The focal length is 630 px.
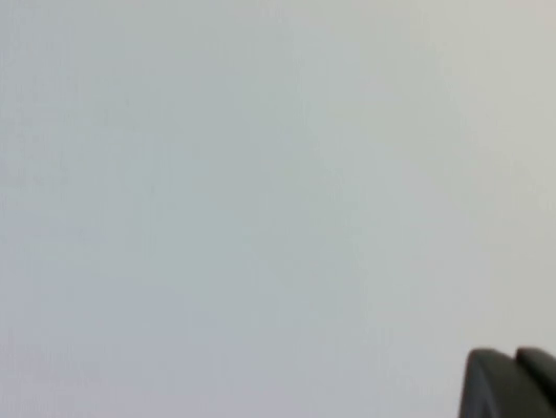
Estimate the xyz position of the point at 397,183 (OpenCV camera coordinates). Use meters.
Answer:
(0.099, -0.021, 0.536)

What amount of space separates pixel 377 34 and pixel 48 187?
11.61 inches

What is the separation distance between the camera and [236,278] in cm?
54.2

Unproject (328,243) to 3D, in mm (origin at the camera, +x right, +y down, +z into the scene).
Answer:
(43, 29, 541)

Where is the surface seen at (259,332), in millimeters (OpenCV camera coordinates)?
(-16, 107, 550)

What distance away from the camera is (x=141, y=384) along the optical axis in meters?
0.55

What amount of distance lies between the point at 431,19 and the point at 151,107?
0.23 m

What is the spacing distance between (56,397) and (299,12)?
0.38 meters

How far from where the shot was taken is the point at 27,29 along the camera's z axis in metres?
0.50

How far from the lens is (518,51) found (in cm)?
52.1

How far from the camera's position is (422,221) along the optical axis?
54.2cm

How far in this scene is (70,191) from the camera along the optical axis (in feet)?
1.73

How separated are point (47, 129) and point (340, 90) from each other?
9.45 inches

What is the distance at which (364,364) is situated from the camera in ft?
1.83

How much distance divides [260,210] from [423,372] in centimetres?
20.1

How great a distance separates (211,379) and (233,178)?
178 millimetres

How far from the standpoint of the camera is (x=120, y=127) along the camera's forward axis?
519mm

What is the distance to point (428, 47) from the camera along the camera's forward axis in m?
0.52
